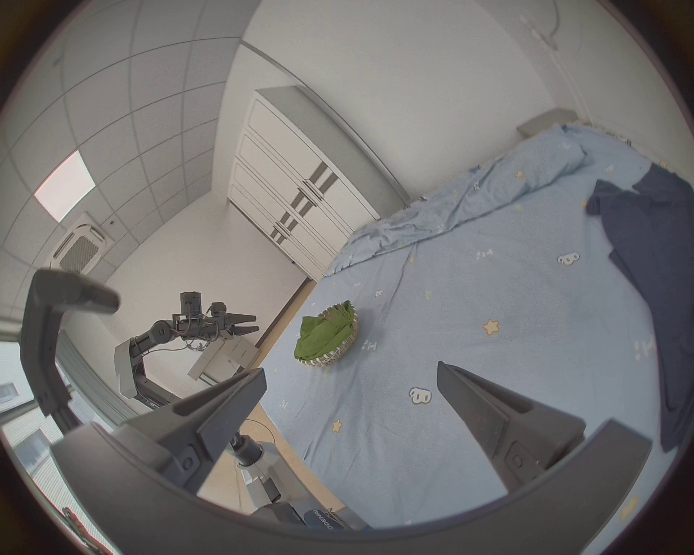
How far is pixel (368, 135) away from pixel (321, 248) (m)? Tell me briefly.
Between pixel (368, 135) and pixel (321, 248), the distance is 1.29 metres.
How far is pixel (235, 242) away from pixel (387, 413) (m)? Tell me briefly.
Between pixel (235, 242) and pixel (387, 413), the distance is 3.93 metres.
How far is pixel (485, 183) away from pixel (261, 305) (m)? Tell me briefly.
Between pixel (485, 183) and pixel (261, 305), the distance is 3.71 metres.
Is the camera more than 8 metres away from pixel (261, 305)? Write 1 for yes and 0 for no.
0
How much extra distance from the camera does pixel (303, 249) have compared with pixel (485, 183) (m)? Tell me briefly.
In this image, pixel (303, 249) is behind pixel (485, 183) by roughly 1.76 metres.
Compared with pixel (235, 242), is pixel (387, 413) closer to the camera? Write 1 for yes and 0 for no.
1
